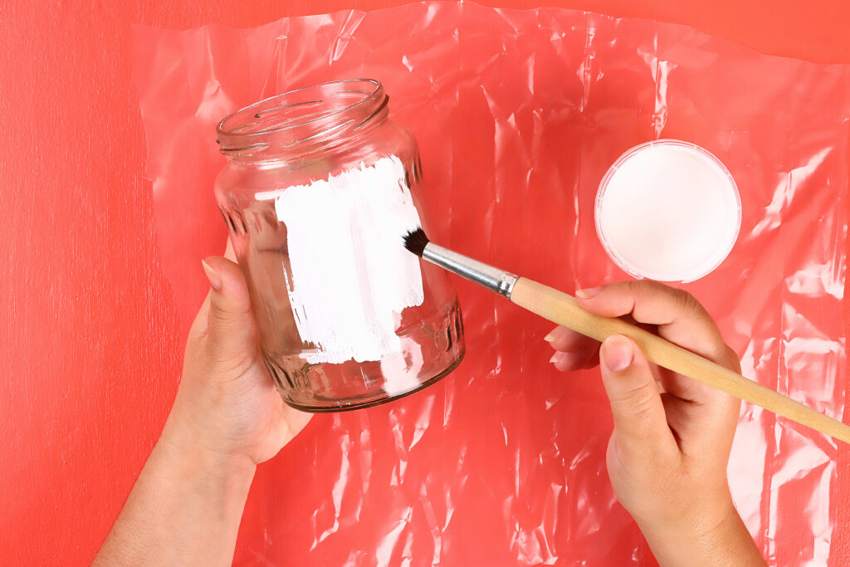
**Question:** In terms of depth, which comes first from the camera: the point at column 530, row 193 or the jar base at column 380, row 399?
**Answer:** The jar base at column 380, row 399

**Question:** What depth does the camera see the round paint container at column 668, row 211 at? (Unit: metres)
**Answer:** 0.475 m

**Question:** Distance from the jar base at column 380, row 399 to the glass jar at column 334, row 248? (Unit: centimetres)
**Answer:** 7.7 cm

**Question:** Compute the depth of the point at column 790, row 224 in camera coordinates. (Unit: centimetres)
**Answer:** 49.7 cm

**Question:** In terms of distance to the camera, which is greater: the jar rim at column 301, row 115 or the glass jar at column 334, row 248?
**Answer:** The jar rim

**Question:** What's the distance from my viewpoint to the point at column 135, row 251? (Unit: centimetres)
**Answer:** 51.9 cm

